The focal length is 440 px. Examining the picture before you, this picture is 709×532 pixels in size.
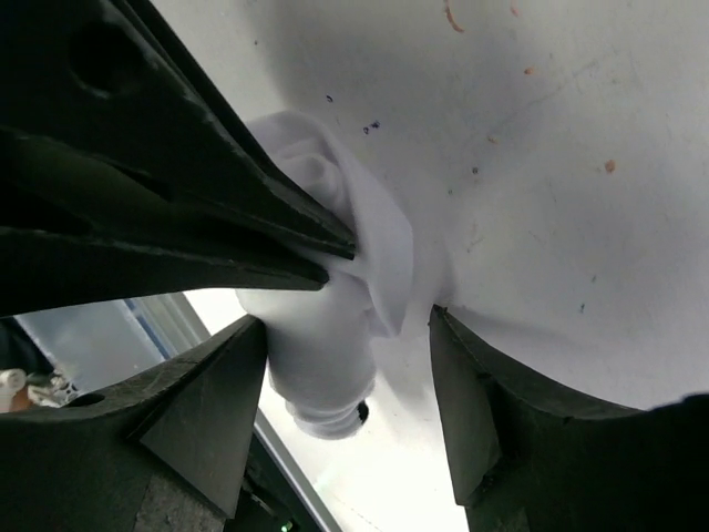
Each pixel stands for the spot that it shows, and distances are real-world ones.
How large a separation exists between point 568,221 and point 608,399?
57mm

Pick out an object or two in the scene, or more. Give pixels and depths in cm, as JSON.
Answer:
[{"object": "white sock", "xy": [324, 360], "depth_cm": 14.3}]

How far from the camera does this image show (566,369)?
129 millimetres

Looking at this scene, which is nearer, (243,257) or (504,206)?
(243,257)

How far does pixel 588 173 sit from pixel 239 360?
9.7cm

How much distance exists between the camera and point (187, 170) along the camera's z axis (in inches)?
2.57

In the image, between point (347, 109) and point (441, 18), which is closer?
point (441, 18)

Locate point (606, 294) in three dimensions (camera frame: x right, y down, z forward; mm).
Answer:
(62, 8, 111)

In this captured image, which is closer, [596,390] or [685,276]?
[685,276]

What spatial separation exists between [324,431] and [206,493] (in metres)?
0.079

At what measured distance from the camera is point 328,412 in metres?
0.155

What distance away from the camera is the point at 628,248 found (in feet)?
0.336

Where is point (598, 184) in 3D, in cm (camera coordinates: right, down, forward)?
(5.4, -1.8, 9.9)

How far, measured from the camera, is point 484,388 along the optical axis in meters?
0.081

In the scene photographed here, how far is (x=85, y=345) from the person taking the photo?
45.9cm

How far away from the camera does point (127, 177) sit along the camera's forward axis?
6.7 centimetres

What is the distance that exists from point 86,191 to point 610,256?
0.109 metres

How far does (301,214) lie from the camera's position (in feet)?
0.309
